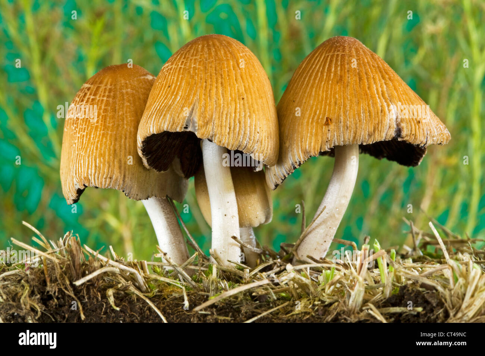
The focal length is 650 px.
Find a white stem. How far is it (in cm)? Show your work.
Position in the image: (221, 203)
Opposite edges: (212, 142), (229, 264)
Size in the image = √((229 - 212)² + (264 - 142)²) = 123 px
Physical size ≈ 3.6 cm
Depth = focal length · physical size / size in the image = 650 · 3.6 / 123 = 19.0 cm
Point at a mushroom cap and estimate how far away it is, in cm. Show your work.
Position in the image: (351, 110)
Opposite edges: (277, 106), (439, 119)
Size in the image = √((439 - 277)² + (119 - 106)²) = 163 px
Physical size ≈ 4.4 cm
Depth = focal length · physical size / size in the image = 650 · 4.4 / 163 = 17.5 cm
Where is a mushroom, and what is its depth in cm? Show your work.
Position in the image: (213, 118)
Opposite edges: (207, 35), (222, 263)
Size in the image = √((222 - 207)² + (263 - 35)²) = 228 px
Physical size ≈ 6.2 cm
Depth = focal length · physical size / size in the image = 650 · 6.2 / 228 = 17.7 cm
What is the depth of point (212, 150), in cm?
18.8
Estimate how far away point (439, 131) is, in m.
0.178
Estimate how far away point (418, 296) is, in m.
0.146
